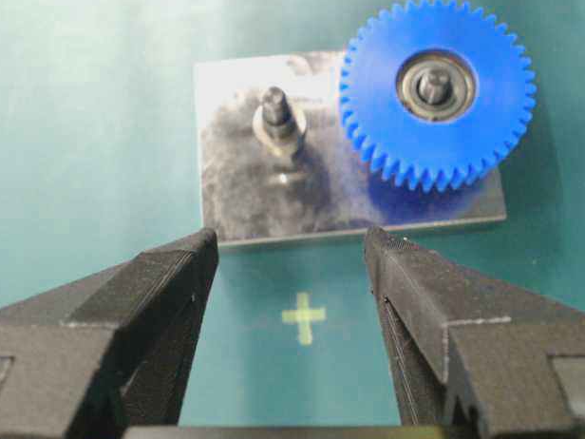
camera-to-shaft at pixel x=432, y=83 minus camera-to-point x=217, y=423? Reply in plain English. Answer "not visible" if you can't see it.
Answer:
Estimated -4.9 centimetres.
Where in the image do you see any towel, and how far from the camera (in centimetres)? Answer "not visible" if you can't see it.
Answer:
not visible
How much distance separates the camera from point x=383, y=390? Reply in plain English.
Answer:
Point x=383, y=390 sits about 30.5 centimetres away.
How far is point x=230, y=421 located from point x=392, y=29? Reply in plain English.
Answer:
Looks like 20.1 centimetres.
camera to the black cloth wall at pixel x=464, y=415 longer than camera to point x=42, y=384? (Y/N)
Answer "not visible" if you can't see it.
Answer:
not visible
